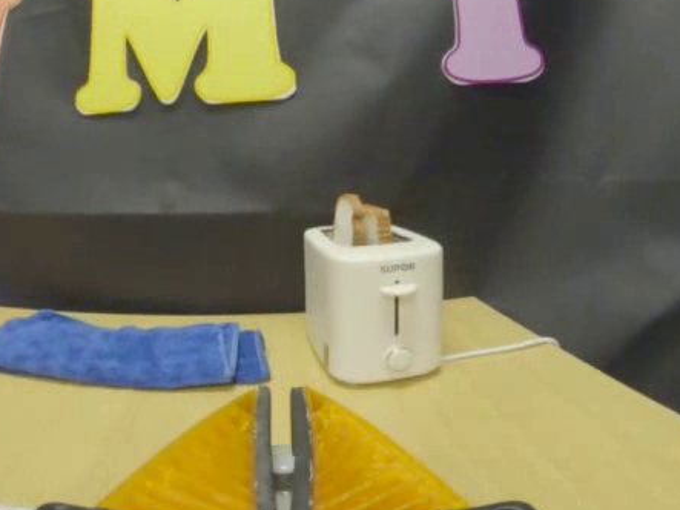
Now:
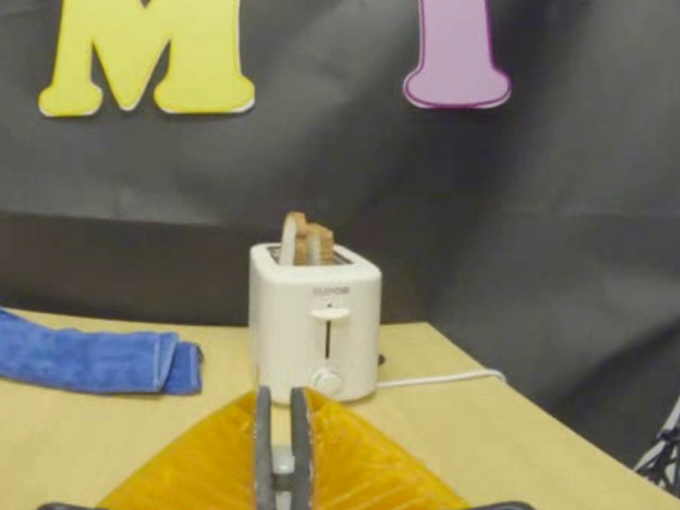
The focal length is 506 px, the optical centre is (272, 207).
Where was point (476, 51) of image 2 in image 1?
[509, 28]
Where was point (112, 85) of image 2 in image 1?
[150, 79]
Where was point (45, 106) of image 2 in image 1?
[82, 105]
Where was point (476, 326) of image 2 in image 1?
[524, 297]
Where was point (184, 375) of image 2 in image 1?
[253, 363]
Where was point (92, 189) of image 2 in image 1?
[139, 185]
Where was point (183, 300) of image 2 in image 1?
[240, 289]
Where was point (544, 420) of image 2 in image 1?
[603, 381]
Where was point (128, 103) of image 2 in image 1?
[168, 97]
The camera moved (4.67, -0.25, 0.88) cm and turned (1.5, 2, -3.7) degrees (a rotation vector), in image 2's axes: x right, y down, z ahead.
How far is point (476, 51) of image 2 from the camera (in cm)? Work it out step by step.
In image 1: (509, 28)
Lens distortion: too large to triangulate
Estimated depth ≈ 63.9 cm
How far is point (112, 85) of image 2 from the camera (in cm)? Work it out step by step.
In image 1: (150, 79)
Lens distortion: too large to triangulate
Estimated depth ≈ 73.2 cm
